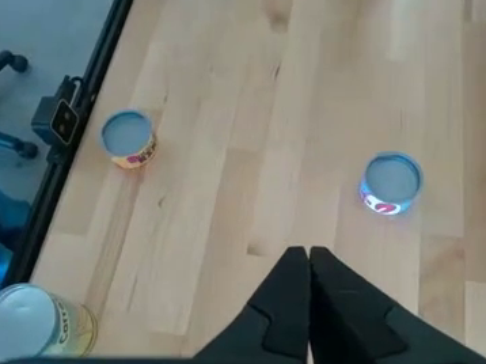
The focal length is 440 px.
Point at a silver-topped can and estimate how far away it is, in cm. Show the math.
Location: (391, 179)
Opposite edges: (377, 210), (405, 154)
Span in pixels = √((405 − 377)² + (210 − 154)²) = 63 px
Real span ≈ 7.2 cm
Distance from the camera = focal length × real span / span in pixels = 440 × 7.2 / 63 = 50.3 cm
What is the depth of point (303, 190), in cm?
51.7
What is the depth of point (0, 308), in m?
0.38
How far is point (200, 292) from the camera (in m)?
0.47
